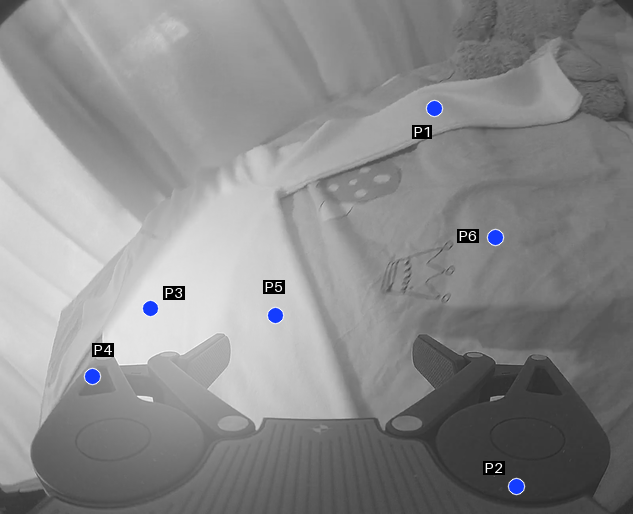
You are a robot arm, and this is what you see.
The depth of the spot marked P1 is 0.309 meters.
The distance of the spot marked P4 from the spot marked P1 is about 0.396 meters.
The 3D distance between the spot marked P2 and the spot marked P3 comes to 0.422 meters.
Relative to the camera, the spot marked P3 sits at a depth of 0.356 meters.
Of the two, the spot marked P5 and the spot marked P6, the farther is the spot marked P5.
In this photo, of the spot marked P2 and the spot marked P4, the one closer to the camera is the spot marked P2.
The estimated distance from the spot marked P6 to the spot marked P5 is 0.190 meters.
